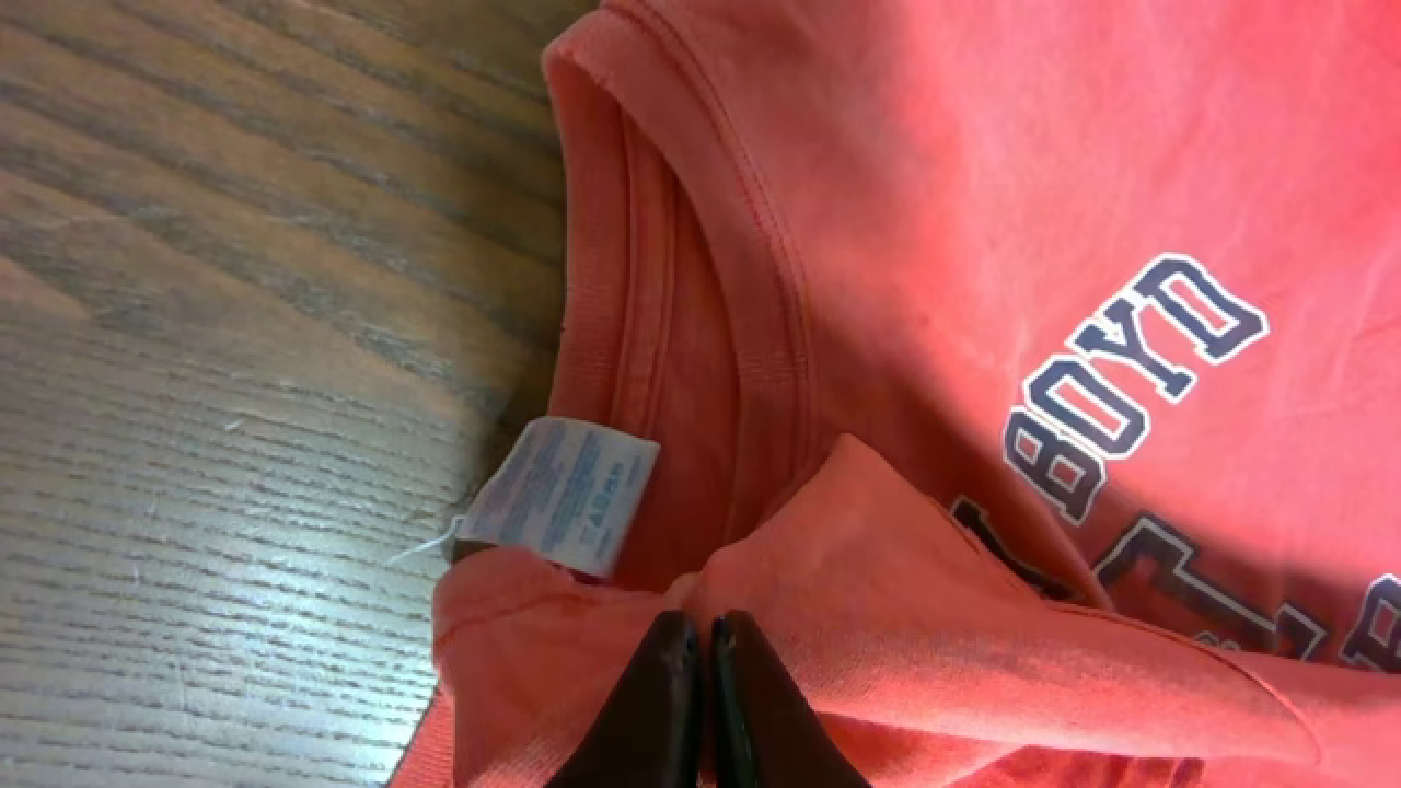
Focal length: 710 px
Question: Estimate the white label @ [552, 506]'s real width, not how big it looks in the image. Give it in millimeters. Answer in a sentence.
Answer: A gripper closing on the white label @ [552, 506] needs an opening of about 30 mm.

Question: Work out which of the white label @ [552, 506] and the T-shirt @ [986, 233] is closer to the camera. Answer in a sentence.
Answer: For the white label @ [552, 506] versus the T-shirt @ [986, 233], closer to the camera is the white label.

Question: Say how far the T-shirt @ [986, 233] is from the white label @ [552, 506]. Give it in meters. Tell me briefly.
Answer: Straight-line distance, the T-shirt @ [986, 233] to the white label @ [552, 506]: 0.121 m.

